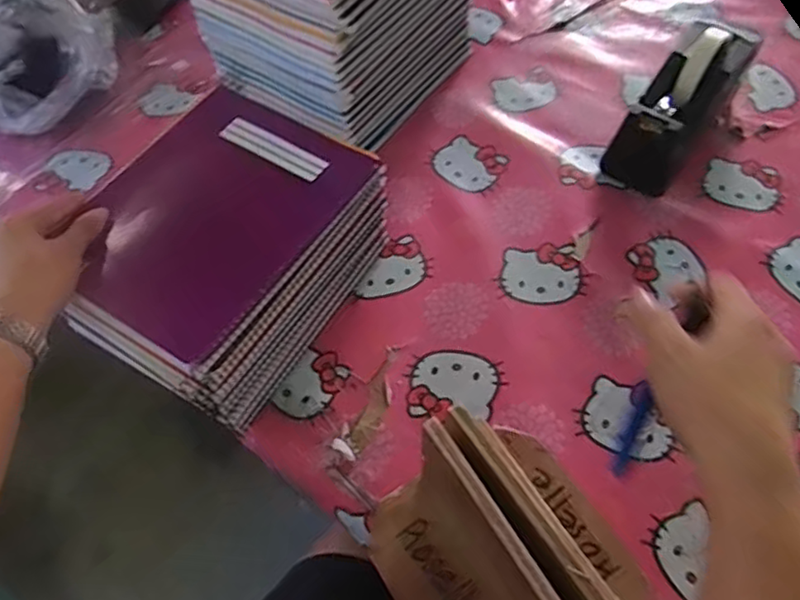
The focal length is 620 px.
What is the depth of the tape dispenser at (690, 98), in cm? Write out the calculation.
Edge pixels: (733, 25), (622, 184)
Real span ≈ 21.4 cm
Span in the image = √((733 - 622)² + (184 - 25)²) = 194 px
Depth = focal length · real span / span in the image = 620 · 21.4 / 194 = 68.4 cm
